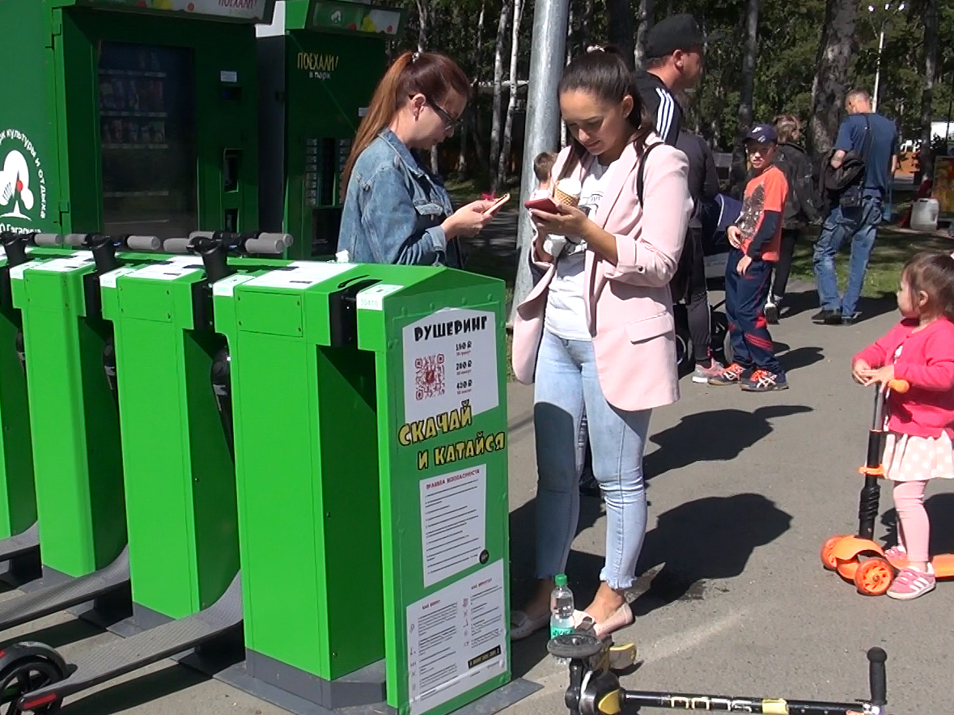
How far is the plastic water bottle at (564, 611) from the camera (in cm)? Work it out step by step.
Opposite edges: (562, 573), (562, 635)
Actual span: about 18.0 cm
Span in pixels = 635 - 573 = 62 px
Focal length: about 1110 px
Distance = focal length * actual span / span in pixels = 1110 * 18.0 / 62 = 322.3 cm
